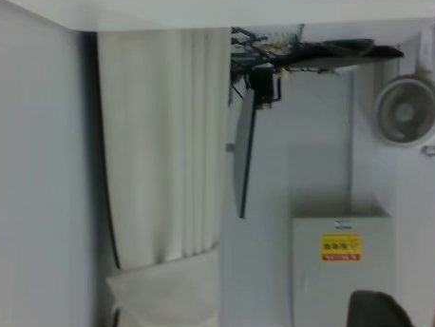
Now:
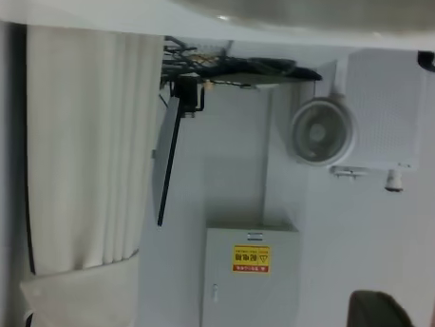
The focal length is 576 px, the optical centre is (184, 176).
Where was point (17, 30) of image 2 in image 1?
[88, 40]
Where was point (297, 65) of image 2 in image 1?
[376, 43]
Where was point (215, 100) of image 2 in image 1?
[292, 88]
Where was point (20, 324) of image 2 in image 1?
[109, 318]
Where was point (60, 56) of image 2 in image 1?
[129, 59]
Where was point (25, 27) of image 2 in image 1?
[95, 35]
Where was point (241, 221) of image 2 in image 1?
[328, 209]
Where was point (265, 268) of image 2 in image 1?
[356, 256]
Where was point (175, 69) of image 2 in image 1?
[248, 62]
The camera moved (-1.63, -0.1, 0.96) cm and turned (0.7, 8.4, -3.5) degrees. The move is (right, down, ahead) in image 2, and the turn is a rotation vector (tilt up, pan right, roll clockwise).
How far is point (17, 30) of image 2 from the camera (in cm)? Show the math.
Match in image 1: (88, 40)
Lens distortion: small
With the camera's turn undone = (88, 40) rotated by (-0.7, -8.4, 3.5) degrees = (8, 34)
Disparity in x = 8 − 17 = -9 px, too small to triangulate
Depth ≈ 80.5 cm
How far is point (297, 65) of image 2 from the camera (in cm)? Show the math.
Match in image 1: (376, 43)
Lens distortion: small
With the camera's turn undone = (376, 43) rotated by (-0.7, -8.4, 3.5) degrees = (293, 64)
Disparity in x = 293 − 297 = -4 px, too small to triangulate
Depth ≈ 175.2 cm
